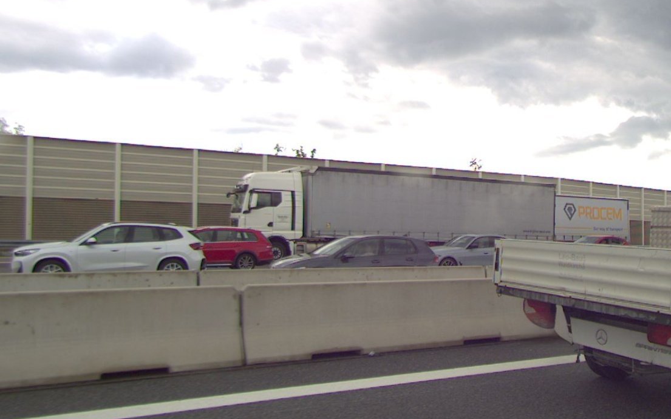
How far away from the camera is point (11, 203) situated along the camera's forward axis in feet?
109

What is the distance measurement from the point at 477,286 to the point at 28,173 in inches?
1374

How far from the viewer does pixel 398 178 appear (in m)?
27.4

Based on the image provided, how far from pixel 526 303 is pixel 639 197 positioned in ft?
4.78

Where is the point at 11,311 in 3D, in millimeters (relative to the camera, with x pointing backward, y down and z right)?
(-5895, 893, -2856)

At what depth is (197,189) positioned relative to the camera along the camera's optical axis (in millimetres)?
36653

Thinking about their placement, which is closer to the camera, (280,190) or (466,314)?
(466,314)

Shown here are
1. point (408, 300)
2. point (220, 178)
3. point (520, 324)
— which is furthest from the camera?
point (220, 178)

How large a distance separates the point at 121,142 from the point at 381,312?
115 ft

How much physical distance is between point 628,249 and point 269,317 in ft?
13.0

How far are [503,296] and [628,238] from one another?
1.55 m

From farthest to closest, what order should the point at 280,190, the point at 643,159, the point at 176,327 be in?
the point at 280,190 > the point at 176,327 > the point at 643,159

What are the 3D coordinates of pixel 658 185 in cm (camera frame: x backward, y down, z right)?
(-388, -16, 225)

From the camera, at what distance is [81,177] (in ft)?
114

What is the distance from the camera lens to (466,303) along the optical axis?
289cm

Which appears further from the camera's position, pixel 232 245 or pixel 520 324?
pixel 232 245

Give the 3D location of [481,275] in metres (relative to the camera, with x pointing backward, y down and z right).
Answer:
(-2.90, 0.32, 0.73)

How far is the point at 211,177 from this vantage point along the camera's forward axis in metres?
37.0

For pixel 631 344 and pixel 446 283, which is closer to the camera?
pixel 446 283

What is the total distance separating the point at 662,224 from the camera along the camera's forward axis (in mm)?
3776

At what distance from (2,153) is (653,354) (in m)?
35.3

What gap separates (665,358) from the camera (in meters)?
3.58

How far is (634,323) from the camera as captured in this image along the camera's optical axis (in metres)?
3.37
